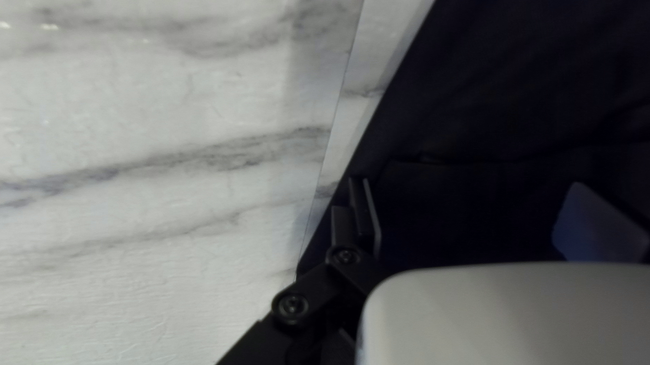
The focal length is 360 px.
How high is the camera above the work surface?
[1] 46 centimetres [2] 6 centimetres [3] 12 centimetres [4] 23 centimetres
[3] 12 centimetres

